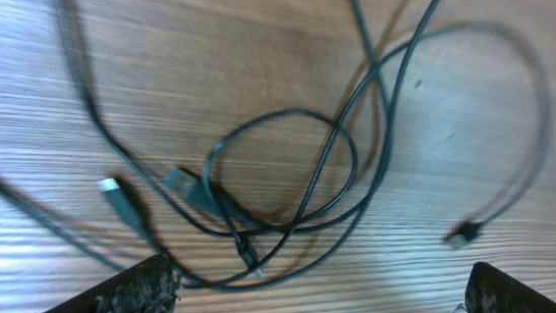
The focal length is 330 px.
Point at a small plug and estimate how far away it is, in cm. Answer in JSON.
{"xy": [465, 232], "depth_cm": 29.4}
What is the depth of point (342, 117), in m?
0.211
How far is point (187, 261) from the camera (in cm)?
20.5
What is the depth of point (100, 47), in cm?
15.5
